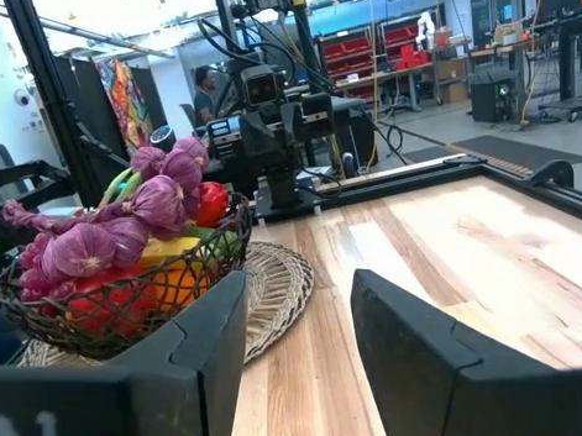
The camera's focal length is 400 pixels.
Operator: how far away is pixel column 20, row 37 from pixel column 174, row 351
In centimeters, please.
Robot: Looks like 78.3cm.
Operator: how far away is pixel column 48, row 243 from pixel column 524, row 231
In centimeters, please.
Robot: Looks like 54.9cm.
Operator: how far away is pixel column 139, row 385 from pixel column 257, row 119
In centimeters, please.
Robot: Looks like 54.7cm.
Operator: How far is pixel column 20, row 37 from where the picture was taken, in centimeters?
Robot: About 63.6cm.
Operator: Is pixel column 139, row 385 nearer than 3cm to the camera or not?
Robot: No.
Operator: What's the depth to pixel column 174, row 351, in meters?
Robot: Roughly 0.064m from the viewpoint.
